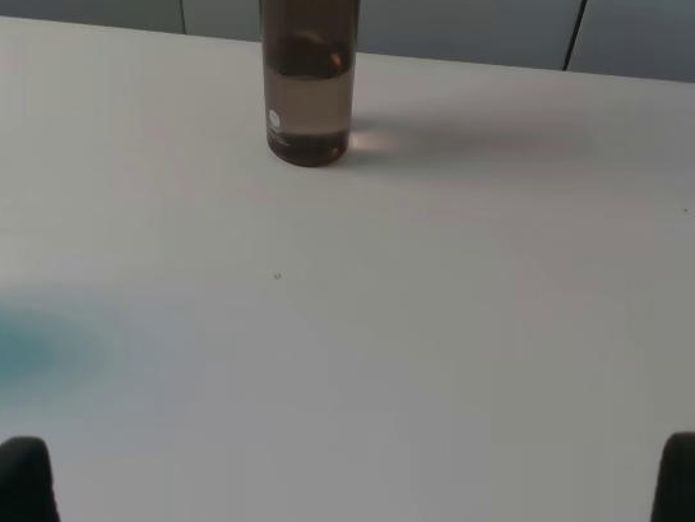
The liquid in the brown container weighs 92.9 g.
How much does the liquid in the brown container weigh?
92.9 g
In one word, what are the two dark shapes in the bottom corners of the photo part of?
Gripper
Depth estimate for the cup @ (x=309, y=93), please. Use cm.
About 51.8cm.
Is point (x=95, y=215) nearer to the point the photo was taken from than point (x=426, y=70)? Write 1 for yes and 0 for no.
1
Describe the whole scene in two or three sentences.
A brown see-through container with liquid in it stands on a plain white surface, casting a shadow to the right. Grey panels are visible behind the surface, and a blurry teal patch shows at the left edge. Two dark gripper tips appear in the bottom corners.
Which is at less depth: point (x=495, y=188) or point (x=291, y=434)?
Point (x=291, y=434).
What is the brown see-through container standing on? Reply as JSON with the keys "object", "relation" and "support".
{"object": "brown see-through container", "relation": "on", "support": "white surface"}
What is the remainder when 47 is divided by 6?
5
